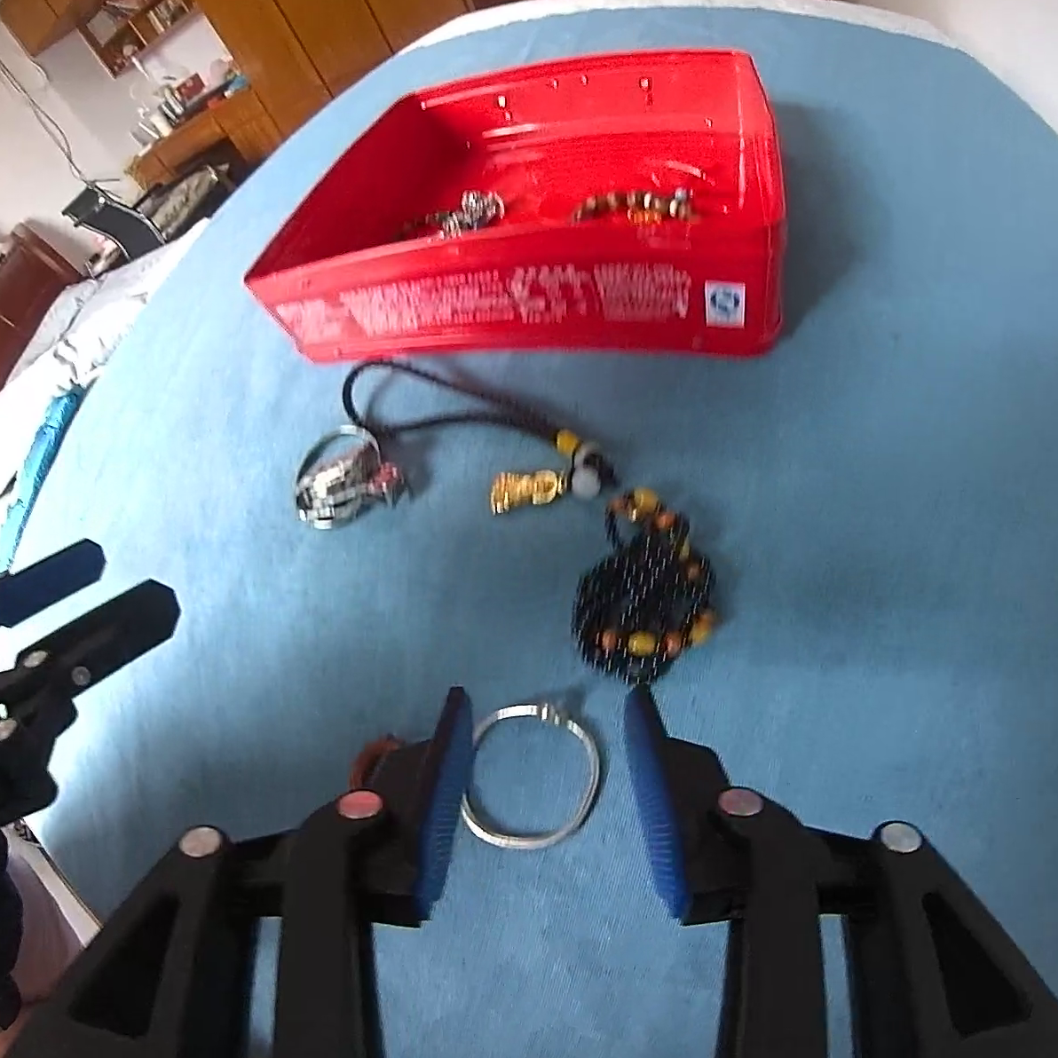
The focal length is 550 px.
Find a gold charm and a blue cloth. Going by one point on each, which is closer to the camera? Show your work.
Gold charm: at (540, 487), depth ≈ 19.8 cm
Blue cloth: at (974, 511), depth ≈ 15.4 cm
Depths: 15.4 < 19.8
Closer to the camera: blue cloth
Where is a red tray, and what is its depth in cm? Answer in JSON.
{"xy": [555, 134], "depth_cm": 30.3}
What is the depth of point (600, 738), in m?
0.162
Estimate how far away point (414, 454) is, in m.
0.224
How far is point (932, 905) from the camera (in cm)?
4.9
